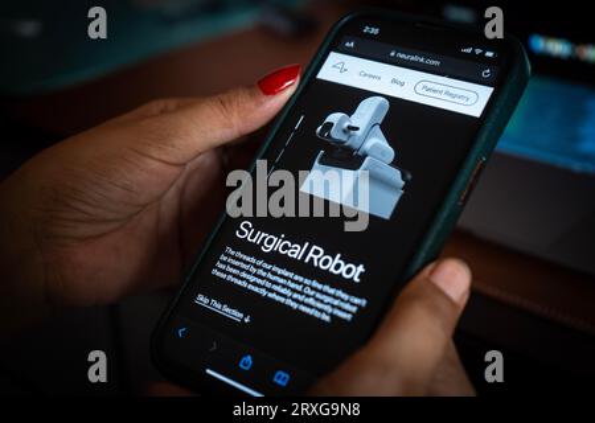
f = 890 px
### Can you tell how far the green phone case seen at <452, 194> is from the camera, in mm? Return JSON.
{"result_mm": 274}

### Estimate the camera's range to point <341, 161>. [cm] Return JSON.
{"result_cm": 29.5}

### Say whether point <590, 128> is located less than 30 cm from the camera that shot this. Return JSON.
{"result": false}

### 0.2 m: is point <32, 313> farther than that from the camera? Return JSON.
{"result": true}

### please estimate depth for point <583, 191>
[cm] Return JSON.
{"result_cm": 33.2}

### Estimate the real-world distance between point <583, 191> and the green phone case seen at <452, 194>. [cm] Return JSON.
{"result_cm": 8.3}

